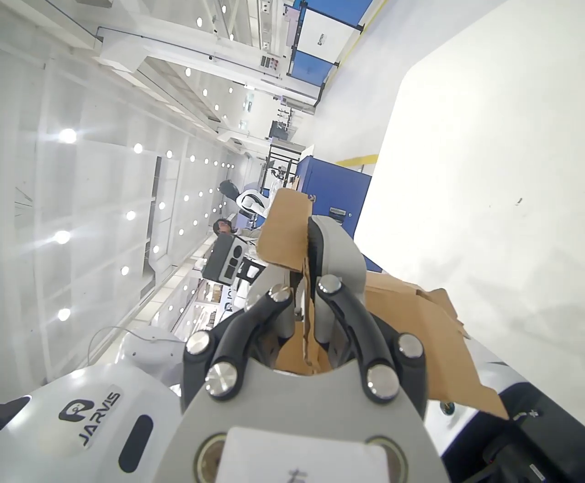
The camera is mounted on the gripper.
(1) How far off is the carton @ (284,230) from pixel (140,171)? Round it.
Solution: Estimated: 239 in.
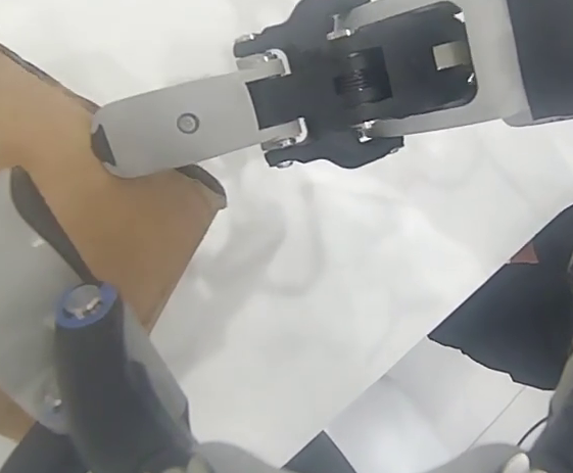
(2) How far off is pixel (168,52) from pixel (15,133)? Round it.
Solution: Estimated: 4 in.
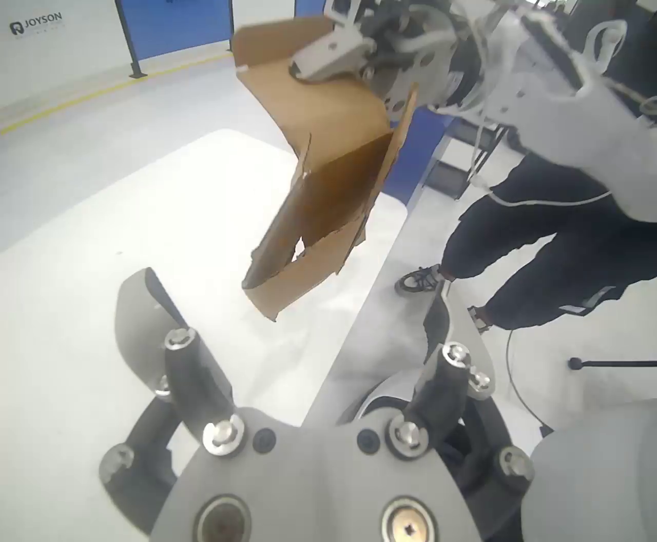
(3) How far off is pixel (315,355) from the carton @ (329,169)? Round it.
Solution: Estimated: 11 in.
